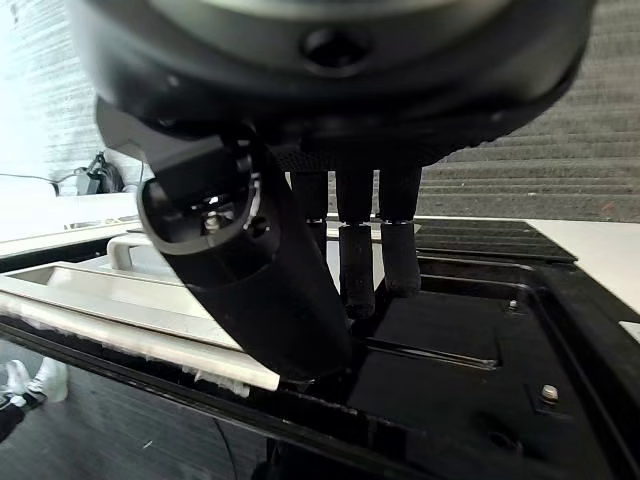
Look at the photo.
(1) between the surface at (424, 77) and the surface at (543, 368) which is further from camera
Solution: the surface at (543, 368)
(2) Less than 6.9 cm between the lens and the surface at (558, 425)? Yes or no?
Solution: No.
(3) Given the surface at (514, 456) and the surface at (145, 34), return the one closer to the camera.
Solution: The surface at (145, 34) is nearer.
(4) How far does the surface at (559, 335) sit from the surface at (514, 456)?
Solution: About 9.4 cm.
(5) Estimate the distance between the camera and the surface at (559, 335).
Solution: 15.5 cm, roughly.
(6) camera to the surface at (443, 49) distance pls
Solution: I'd estimate 4.4 cm.
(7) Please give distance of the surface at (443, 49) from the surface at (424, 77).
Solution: ~0.4 cm
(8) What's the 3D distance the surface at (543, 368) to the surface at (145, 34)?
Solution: Estimated: 17.0 cm.
